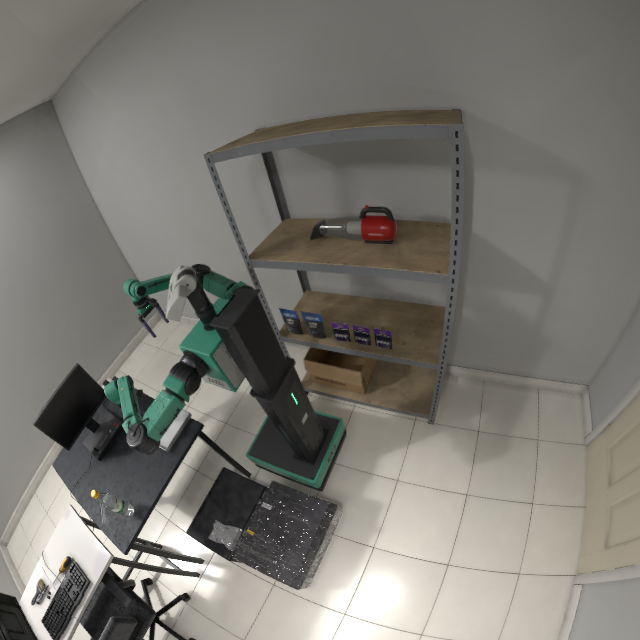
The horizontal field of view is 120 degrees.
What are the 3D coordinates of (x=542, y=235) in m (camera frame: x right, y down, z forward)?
(0.965, -0.367, 1.050)

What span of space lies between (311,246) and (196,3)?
4.468ft

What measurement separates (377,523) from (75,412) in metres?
1.618

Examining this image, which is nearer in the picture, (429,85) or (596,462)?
(429,85)

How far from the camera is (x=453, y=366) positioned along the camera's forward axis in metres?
1.847

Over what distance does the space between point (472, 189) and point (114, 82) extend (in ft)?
7.041

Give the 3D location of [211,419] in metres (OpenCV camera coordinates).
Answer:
(-0.785, 0.719, 2.041)

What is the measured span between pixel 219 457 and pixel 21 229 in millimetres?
2393

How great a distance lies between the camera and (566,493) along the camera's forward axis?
112.6cm

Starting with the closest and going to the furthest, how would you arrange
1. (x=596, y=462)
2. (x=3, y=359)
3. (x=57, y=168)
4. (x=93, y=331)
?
(x=596, y=462) < (x=3, y=359) < (x=57, y=168) < (x=93, y=331)

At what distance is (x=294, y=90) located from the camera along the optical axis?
3.416 ft

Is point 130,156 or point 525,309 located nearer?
point 525,309

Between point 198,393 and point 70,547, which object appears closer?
point 70,547

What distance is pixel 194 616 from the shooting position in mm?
1028

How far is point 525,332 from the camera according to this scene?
4.697ft

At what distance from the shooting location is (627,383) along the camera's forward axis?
97.5 cm

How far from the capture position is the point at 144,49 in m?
1.005

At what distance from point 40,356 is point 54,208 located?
1.271 meters

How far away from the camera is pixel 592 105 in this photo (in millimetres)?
585

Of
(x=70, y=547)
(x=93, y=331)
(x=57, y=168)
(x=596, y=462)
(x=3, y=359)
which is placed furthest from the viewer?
(x=93, y=331)

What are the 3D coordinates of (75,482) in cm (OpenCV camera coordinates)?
(-122.5, 81.4, 103.2)

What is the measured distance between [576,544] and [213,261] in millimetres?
2921

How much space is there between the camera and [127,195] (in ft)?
6.281
